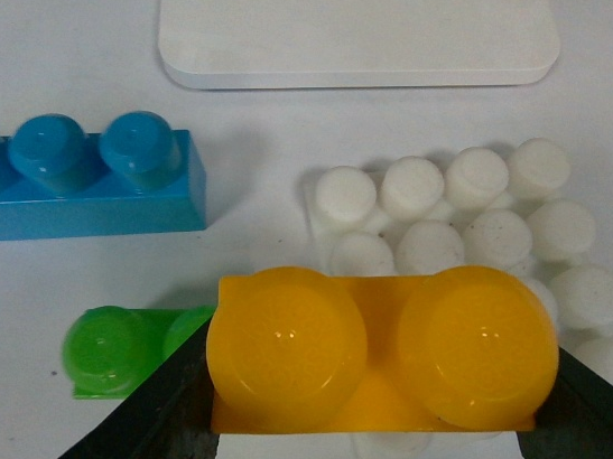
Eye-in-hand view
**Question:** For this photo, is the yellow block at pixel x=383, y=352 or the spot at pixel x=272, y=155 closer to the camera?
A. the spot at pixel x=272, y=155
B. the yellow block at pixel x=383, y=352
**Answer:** B

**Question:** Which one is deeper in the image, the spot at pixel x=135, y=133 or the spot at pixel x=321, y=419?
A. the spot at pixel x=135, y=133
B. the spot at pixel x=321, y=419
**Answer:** A

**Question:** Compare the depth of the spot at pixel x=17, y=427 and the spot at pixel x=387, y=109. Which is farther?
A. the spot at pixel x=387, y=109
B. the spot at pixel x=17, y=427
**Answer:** A

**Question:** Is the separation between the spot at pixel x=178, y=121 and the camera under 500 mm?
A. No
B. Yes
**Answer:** B

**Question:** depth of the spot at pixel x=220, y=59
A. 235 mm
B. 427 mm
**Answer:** A

